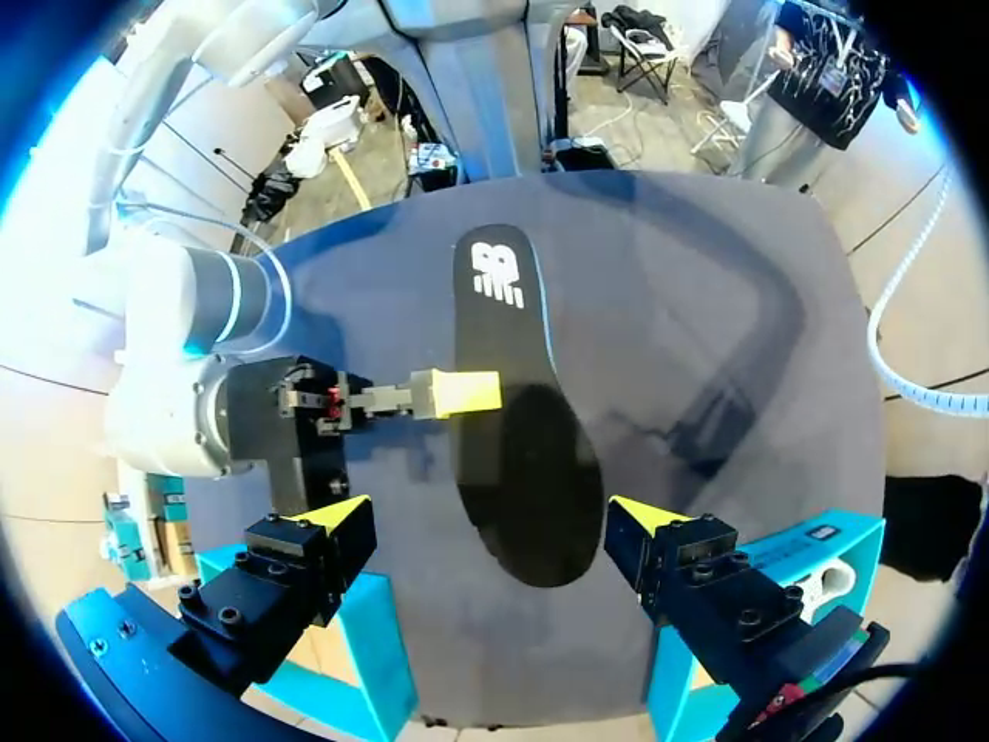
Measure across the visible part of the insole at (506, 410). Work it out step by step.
Real size: about 6.7 cm
Edge pixels: (453, 426), (561, 394)
Size in the image = sqrt((561 - 453)^2 + (426 - 394)^2) = 113 px
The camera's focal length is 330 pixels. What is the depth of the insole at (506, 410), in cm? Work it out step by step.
Depth = focal length * real size / size in the image = 330 * 6.7 / 113 = 19.6 cm
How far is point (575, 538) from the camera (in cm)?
18.6
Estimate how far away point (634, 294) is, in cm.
42.7
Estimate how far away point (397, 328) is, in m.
0.482
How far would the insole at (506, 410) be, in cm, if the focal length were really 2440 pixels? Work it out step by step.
Depth = focal length * real size / size in the image = 2440 * 6.7 / 113 = 144.7 cm
